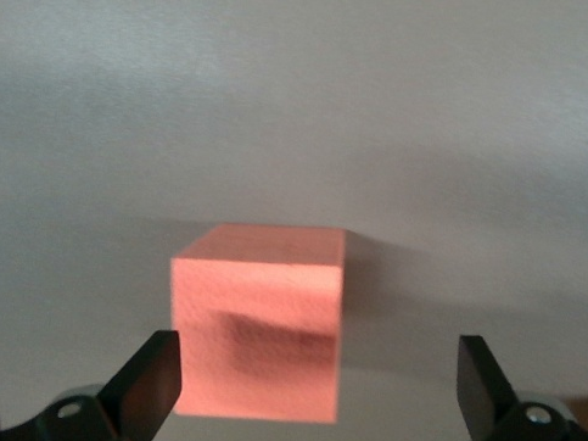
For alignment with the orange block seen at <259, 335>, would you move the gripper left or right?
left
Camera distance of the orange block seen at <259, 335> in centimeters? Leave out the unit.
16.7
